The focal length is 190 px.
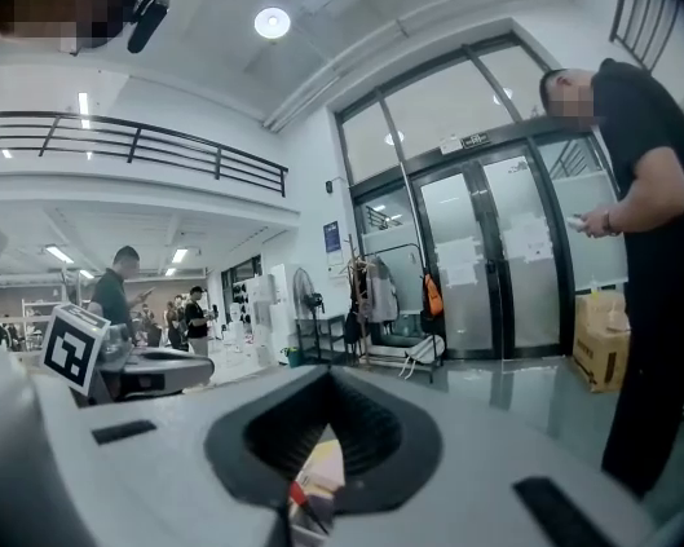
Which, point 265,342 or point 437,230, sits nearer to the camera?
point 437,230

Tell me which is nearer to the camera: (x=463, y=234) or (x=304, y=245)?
(x=463, y=234)

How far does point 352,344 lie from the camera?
107.85 inches

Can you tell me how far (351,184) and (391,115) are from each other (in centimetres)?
134.7

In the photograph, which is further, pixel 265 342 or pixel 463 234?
pixel 265 342

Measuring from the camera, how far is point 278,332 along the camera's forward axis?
308.1 centimetres

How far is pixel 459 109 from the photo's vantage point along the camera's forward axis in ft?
6.652

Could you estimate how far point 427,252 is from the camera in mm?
2463

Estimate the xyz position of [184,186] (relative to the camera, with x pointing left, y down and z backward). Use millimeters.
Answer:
(1930, -1077, -1865)

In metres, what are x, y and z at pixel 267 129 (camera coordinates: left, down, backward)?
(1.536, -3.017, -3.365)

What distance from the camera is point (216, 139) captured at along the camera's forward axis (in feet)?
8.008

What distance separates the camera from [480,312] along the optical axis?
2091 mm

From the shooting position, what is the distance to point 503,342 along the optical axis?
1908mm

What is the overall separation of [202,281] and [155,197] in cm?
443.2

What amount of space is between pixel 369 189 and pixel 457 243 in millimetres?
1516

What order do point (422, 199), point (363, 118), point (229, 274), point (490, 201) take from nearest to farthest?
1. point (490, 201)
2. point (422, 199)
3. point (363, 118)
4. point (229, 274)

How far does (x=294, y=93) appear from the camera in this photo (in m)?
2.665

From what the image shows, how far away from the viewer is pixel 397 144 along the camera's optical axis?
2615 millimetres

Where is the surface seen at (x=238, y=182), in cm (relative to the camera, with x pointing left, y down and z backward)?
(164.1, -145.6, -271.5)

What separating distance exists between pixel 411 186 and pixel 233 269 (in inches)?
194.17

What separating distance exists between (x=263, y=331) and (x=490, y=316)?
3.528 meters

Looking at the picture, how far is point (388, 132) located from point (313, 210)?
1.784m

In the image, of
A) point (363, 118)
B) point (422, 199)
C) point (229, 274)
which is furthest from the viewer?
point (229, 274)
